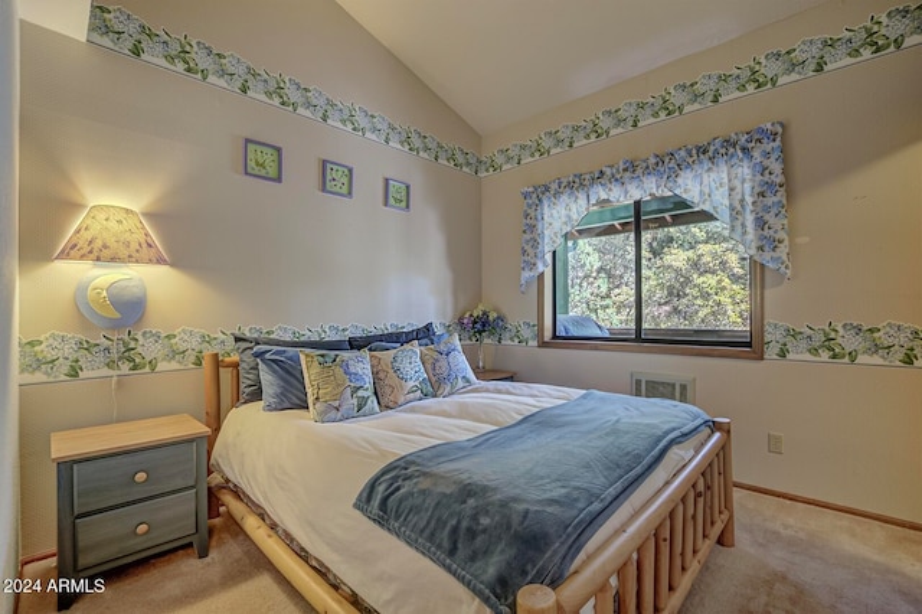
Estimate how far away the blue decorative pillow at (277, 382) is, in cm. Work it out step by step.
Edges: (279, 347), (279, 411)
Actual size: about 33.5 cm
Apparent size = 411 - 347 = 64 px
Focal length: about 430 px
Depth = focal length * actual size / apparent size = 430 * 33.5 / 64 = 225.1 cm
